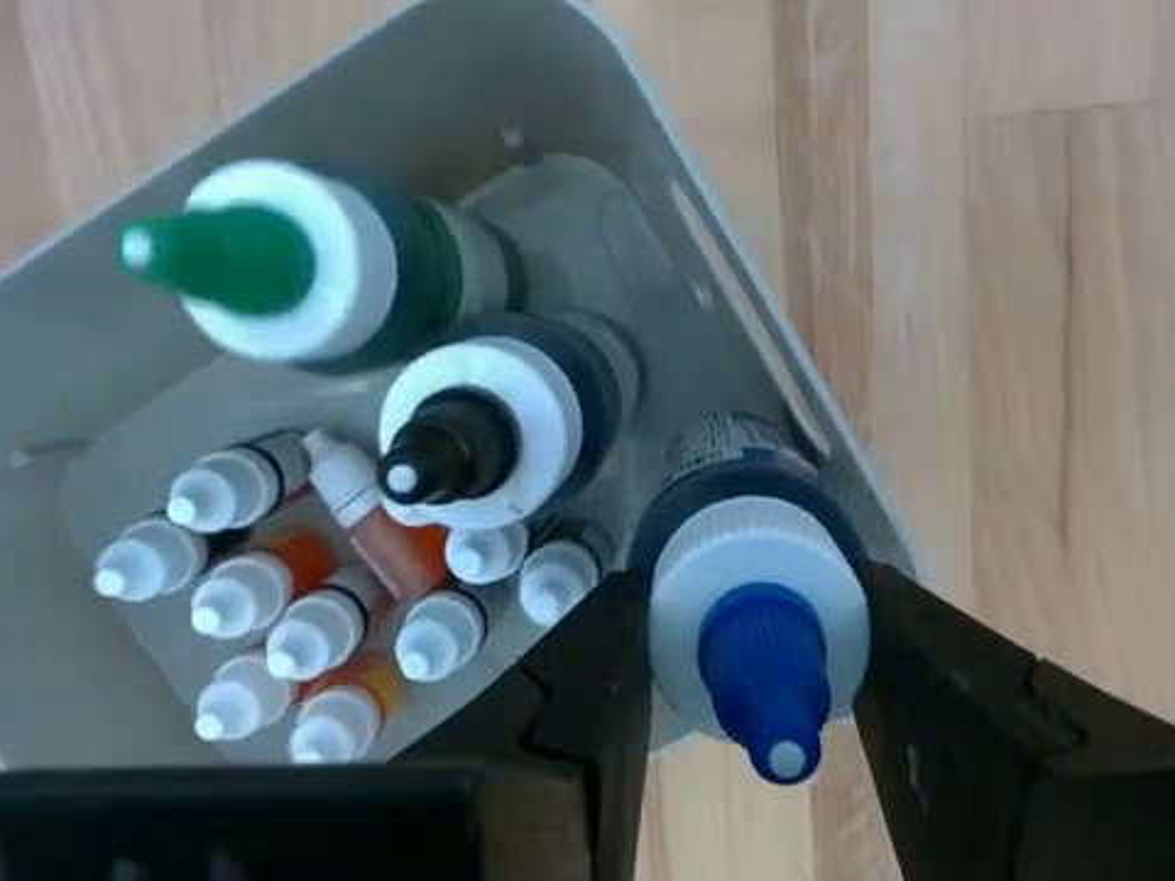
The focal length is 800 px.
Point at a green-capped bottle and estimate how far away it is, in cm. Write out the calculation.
Pixel: (321, 270)
Edge pixels: (296, 360), (342, 185)
Size in the image = √((342 − 296)² + (360 − 185)²) = 181 px
Actual size ≈ 2.7 cm
Depth = focal length × actual size / size in the image = 800 × 2.7 / 181 = 11.9 cm
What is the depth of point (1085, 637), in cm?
21.4
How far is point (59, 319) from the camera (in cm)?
15.0
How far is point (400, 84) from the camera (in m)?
0.142
